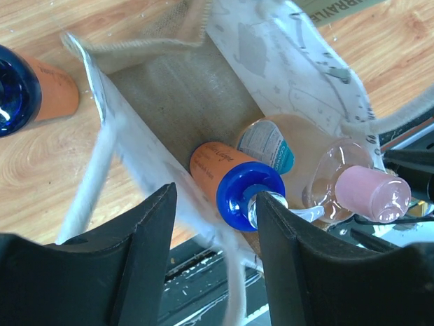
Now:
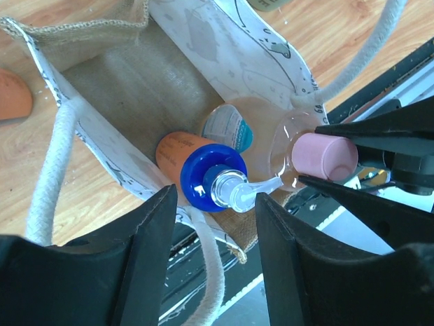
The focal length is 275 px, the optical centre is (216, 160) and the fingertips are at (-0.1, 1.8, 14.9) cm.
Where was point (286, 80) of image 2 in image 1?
[338, 104]
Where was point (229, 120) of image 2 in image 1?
[268, 137]
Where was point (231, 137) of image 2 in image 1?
[269, 156]
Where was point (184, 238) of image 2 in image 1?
[206, 248]
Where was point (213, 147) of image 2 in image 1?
[252, 165]
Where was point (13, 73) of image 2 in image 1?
[65, 73]
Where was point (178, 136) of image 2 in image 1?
[216, 147]
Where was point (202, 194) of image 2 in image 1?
[237, 212]
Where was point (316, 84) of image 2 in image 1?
[372, 113]
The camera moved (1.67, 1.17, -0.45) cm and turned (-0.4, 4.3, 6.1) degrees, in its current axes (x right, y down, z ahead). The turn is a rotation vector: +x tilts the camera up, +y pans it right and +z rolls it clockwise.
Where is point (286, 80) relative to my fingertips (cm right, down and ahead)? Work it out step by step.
Same point in image 1: (338, 104)
Lens distortion: small
Without the rotation = (338, 104) rotated by (0.4, -4.3, -6.1) degrees = (308, 92)
Disparity in x = 308 − 286 = 22 px
Pixels from centre = 308 − 216 = 92 px
Depth = (focal length × move right − pixels from centre × move ahead) ÷ disparity = (275 × 1.67 − 92 × (-0.45)) ÷ 22 = (459.25 − (-41.4)) ÷ 22 = 500.65 ÷ 22 = 22.8 cm
Right of the camera = (x − centre x) × depth ÷ focal length = (286 − 216) × 22.8 ÷ 275 = 5.8 cm
Down from the camera = (y − centre y) × depth ÷ focal length = (80 − 160) × 22.8 ÷ 275 = -6.6 cm
Offset = (right, down, depth) − fingertips = (5.8, -6.6, 22.8) − (-0.1, 1.8, 14.9) = (5.9, -8.4, 7.9) cm
Would closing now pinch that exact spot? no
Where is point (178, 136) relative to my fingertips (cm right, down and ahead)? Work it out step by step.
Same point in image 1: (216, 147)
Lens distortion: small
Without the rotation = (216, 147) rotated by (0.4, -4.3, -6.1) degrees = (194, 146)
Disparity in x = 194 − 178 = 16 px
Pixels from centre = 194 − 216 = -22 px
Depth = (focal length × move right − pixels from centre × move ahead) ÷ disparity = (275 × 1.67 − (-22) × (-0.45)) ÷ 16 = (459.25 − 9.9) ÷ 16 = 449.35 ÷ 16 = 28.1 cm
Right of the camera = (x − centre x) × depth ÷ focal length = (178 − 216) × 28.1 ÷ 275 = -3.9 cm
Down from the camera = (y − centre y) × depth ÷ focal length = (136 − 160) × 28.1 ÷ 275 = -2.5 cm
Offset = (right, down, depth) − fingertips = (-3.9, -2.5, 28.1) − (-0.1, 1.8, 14.9) = (-3.8, -4.3, 13.2) cm
Would closing now pinch that exact spot? no
